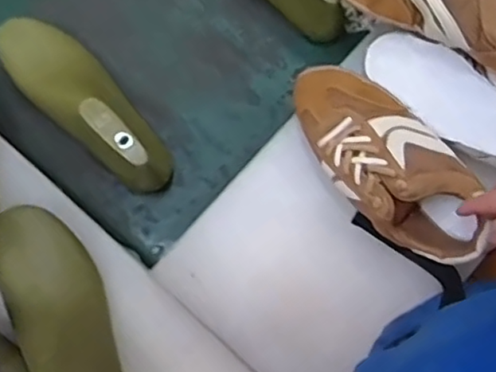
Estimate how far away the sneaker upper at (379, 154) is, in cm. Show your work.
Edge pixels: (305, 69), (475, 258)
Actual size ≈ 24.7 cm
Apparent size = √((475 - 305)² + (258 - 69)²) = 254 px
Focal length ≈ 620 px
Depth = focal length × actual size / apparent size = 620 × 24.7 / 254 = 60.3 cm
